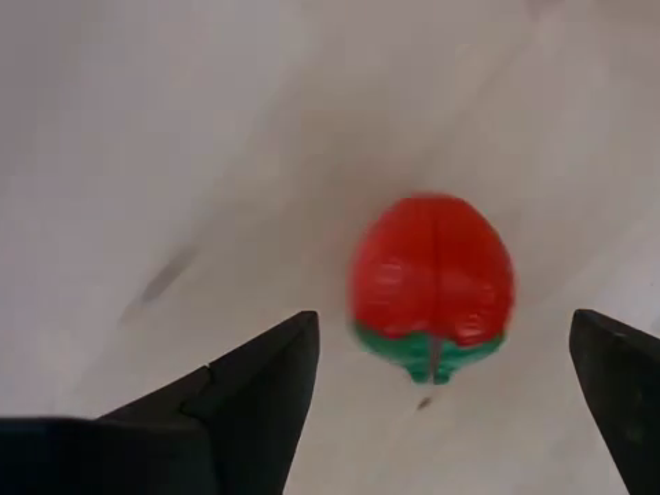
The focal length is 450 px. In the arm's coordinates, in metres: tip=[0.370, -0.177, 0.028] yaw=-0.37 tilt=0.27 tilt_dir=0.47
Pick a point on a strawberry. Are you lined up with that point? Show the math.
Strawberry: pixel (432, 286)
Going straight down, the gripper lands at: (434, 329)
Gap right in the picture ≈ -0.003 m
Gap up in the picture ≈ 0.013 m
Picture right, in the arm's axes = (cos(yaw), sin(yaw)) = (cos(-0.37), sin(-0.37)) = (0.932, -0.362)
Picture up, in the arm's axes = (-sin(yaw), cos(yaw)) = (0.362, 0.932)
Move = gap right × picture right + gap up × picture up = -0.003 × (0.932, -0.362) + 0.013 × (0.362, 0.932) = (0.002, 0.013) m
Goal = tip + move = (0.370, -0.177) + (0.002, 0.013) = (0.372, -0.164) m
Distance to move = √(0.002² + 0.013²) = 0.013 m
Lined up (within 0.02 m)? 0.013 < 0.02, so yes
